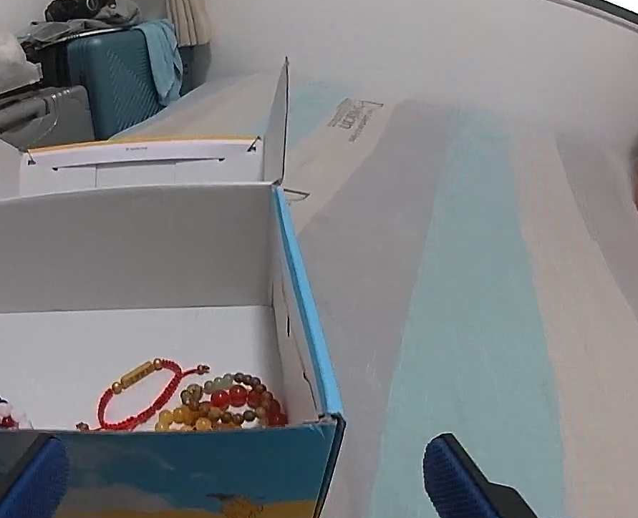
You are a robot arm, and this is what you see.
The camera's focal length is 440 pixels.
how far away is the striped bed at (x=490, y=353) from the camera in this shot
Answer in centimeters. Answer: About 36.4 cm.
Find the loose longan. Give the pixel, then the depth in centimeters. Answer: No loose longan in view.
